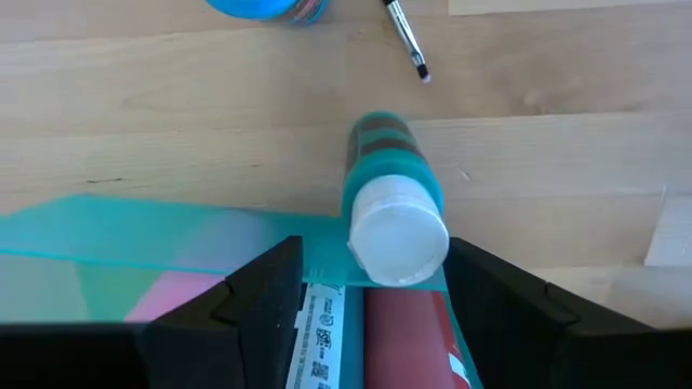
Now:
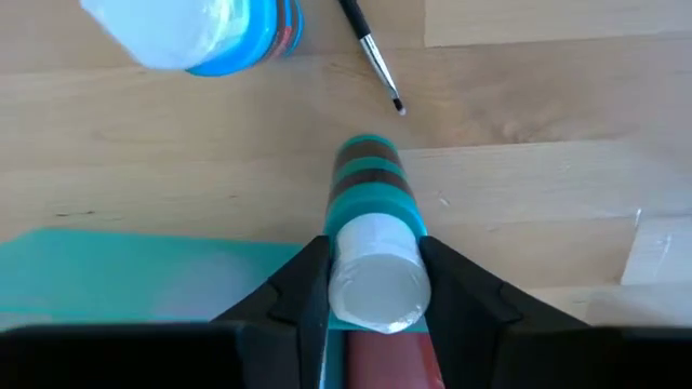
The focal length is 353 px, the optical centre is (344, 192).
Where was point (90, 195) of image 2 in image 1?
[118, 161]
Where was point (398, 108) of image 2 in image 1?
[422, 76]
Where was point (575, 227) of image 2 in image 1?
[597, 204]
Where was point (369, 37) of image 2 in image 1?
[396, 3]
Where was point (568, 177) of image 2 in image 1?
[590, 152]
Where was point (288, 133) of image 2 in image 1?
[310, 102]
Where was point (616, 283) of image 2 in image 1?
[639, 264]
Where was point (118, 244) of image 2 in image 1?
[143, 209]
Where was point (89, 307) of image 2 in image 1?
[118, 258]
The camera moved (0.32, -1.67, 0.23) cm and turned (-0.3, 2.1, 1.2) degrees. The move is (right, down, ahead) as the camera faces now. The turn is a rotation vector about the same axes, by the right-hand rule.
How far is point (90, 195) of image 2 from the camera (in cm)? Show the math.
Same point in image 1: (118, 161)
Lens distortion: small
Corrected for the turn = (118, 161) rotated by (0.3, -2.1, -1.2) degrees = (99, 163)
Parallax in y = 163 - 195 = -32 px
Pixels from centre = 163 - 192 = -29 px
Depth = (focal length · move down - pixels from centre · move ahead) / parallax = (353 · (-1.67) - (-29) · 0.23) / (-32) = (-589.51 - (-6.67)) / (-32) = -582.84 / (-32) = 18.2 cm
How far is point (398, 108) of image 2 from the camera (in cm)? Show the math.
Same point in image 1: (422, 76)
Lens distortion: small
Corrected for the turn = (422, 76) rotated by (0.3, -2.1, -1.2) degrees = (406, 73)
Parallax in y = 73 - 108 = -35 px
Pixels from centre = 73 - 192 = -119 px
Depth = (focal length · move down - pixels from centre · move ahead) / parallax = (353 · (-1.67) - (-119) · 0.23) / (-35) = (-589.51 - (-27.37)) / (-35) = -562.14 / (-35) = 16.1 cm
